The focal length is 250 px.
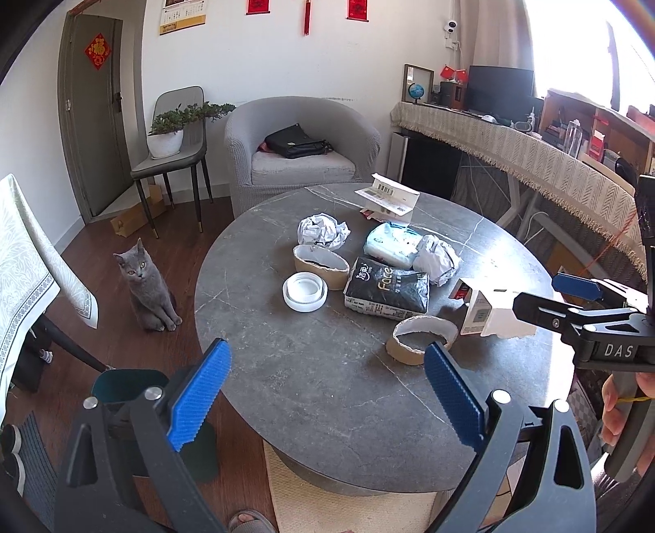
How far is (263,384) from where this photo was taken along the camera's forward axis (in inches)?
6.43

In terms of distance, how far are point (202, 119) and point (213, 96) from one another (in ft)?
0.66

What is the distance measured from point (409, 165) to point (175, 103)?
1550mm

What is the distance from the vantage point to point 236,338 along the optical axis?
0.633 ft

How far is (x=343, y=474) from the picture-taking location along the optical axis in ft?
0.38

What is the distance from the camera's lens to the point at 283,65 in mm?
1152

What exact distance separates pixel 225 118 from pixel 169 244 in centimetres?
83.5

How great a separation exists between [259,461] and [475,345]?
1.945 ft

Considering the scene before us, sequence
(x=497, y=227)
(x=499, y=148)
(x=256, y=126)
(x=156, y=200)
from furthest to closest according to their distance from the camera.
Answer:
(x=156, y=200), (x=256, y=126), (x=499, y=148), (x=497, y=227)

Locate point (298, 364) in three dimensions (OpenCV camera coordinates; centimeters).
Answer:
(-2.0, 6.9, 17.9)

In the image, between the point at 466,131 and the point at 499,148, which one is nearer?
the point at 499,148

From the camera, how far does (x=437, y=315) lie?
0.725 feet

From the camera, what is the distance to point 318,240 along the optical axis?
26.4 centimetres

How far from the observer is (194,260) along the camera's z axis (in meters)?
1.08

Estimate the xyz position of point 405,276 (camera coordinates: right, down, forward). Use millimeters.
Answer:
(74, 4, 226)

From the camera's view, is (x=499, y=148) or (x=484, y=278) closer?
(x=484, y=278)

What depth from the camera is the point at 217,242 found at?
11.69 inches
